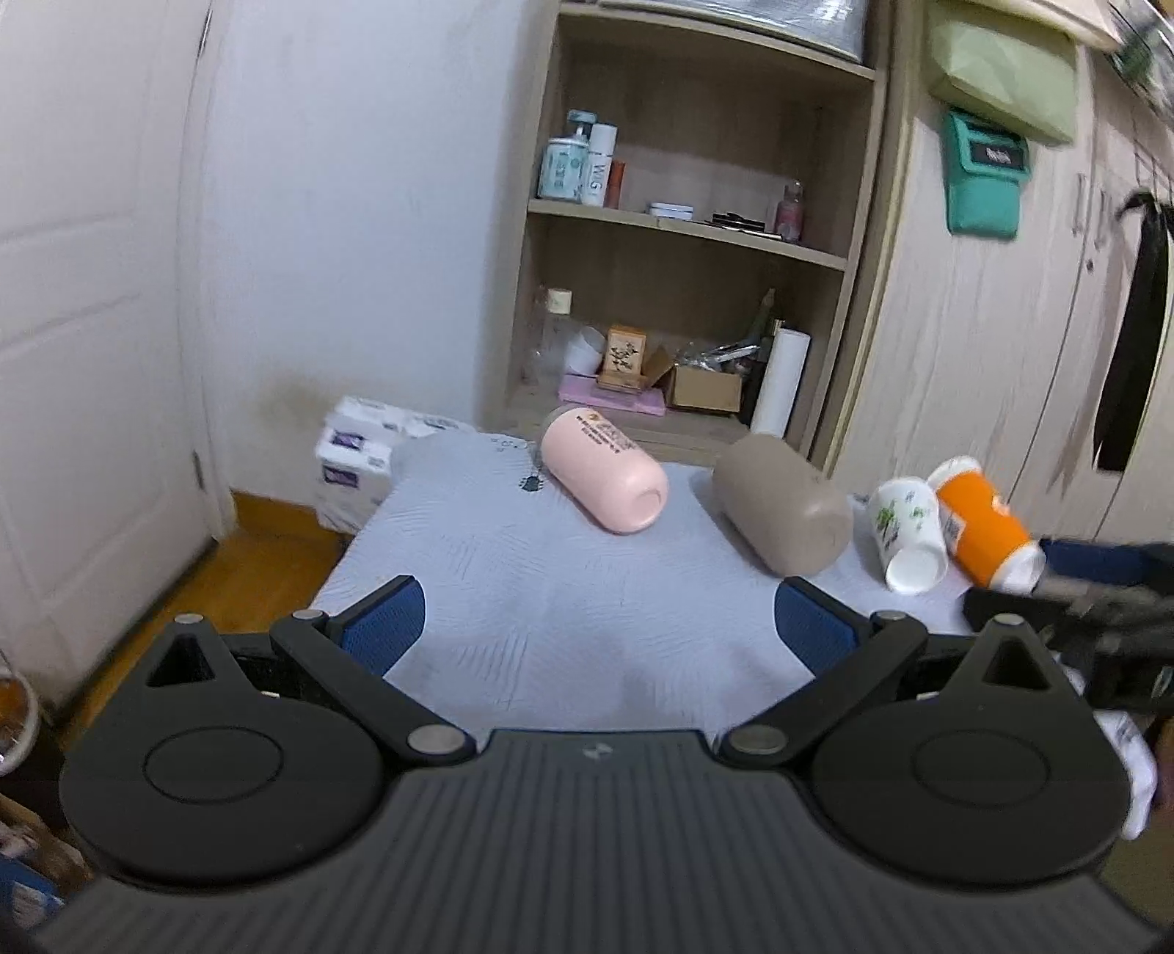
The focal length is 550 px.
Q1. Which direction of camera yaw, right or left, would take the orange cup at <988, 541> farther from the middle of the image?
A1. left

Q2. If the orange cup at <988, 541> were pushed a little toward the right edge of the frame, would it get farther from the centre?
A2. yes

